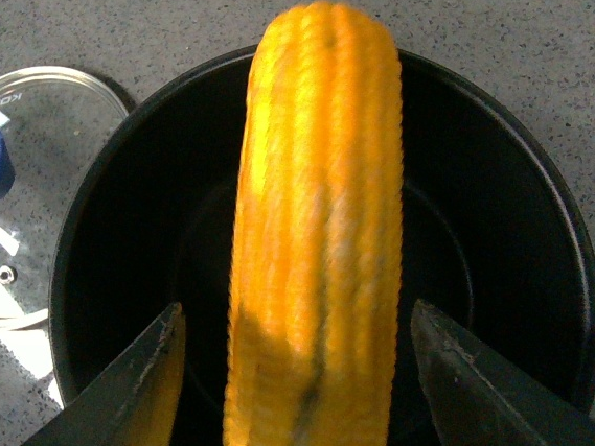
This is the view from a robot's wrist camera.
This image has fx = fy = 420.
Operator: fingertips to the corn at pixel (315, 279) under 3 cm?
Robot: yes
